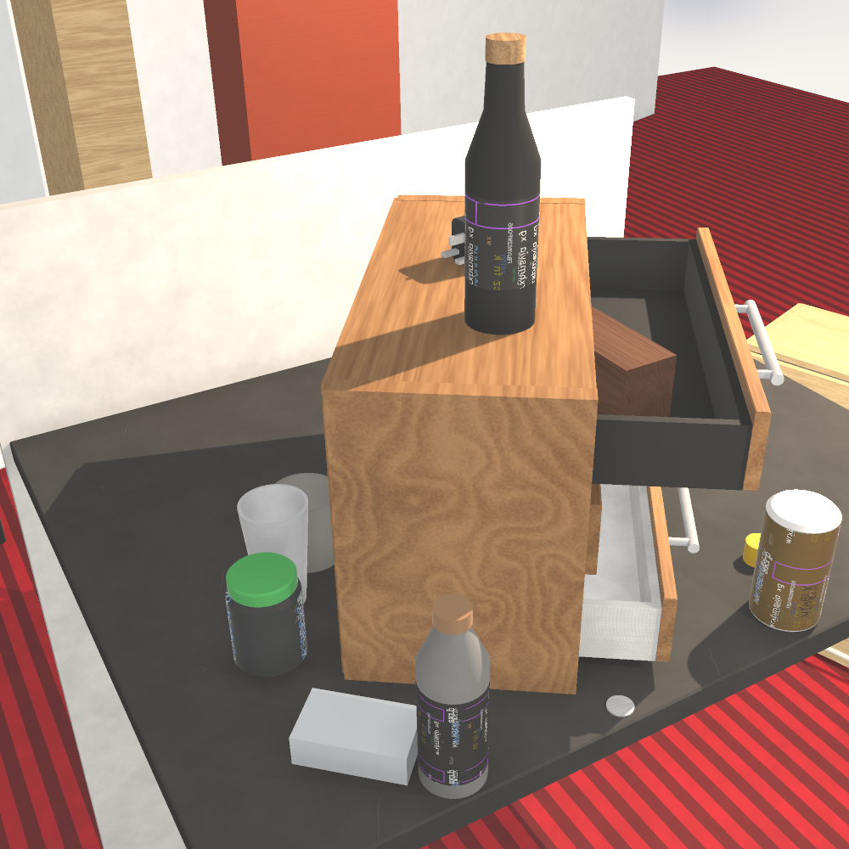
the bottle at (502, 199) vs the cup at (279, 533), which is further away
cup
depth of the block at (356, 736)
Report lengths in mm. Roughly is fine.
868
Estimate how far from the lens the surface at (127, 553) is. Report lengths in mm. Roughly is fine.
1130
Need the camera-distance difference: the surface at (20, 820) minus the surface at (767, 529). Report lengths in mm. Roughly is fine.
902
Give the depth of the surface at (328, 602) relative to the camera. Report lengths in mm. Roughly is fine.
1058
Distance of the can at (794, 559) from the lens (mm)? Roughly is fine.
964
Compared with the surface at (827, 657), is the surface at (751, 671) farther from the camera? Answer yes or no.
No.
